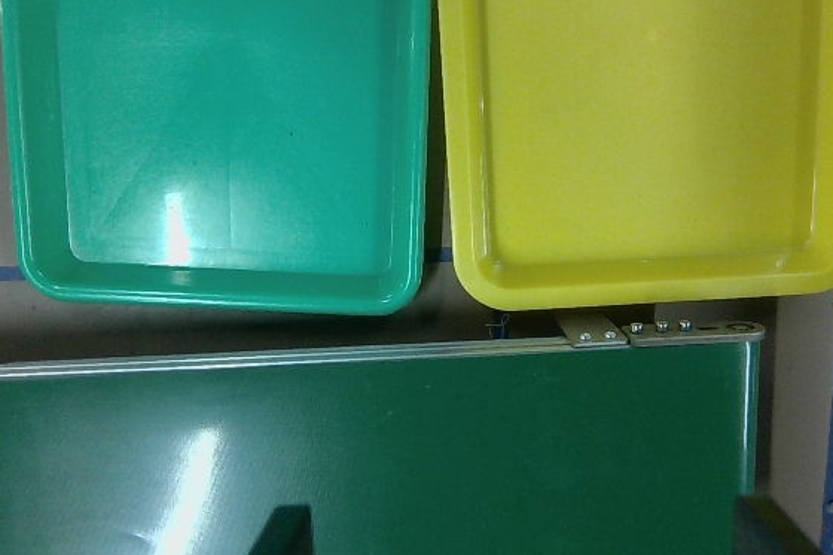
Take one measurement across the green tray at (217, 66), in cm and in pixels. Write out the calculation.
Physical size ≈ 24.9 cm
Edges: (9, 111), (426, 111)
Size in pixels = 426 - 9 = 417 px
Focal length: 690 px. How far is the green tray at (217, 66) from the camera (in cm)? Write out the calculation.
Distance = focal length × physical size / size in pixels = 690 × 24.9 / 417 = 41.2 cm
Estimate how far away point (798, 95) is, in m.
0.442
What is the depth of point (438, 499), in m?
0.420
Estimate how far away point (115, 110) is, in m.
0.435
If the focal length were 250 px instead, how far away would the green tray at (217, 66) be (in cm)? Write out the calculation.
Distance = focal length × physical size / size in pixels = 250 × 24.9 / 417 = 14.9 cm
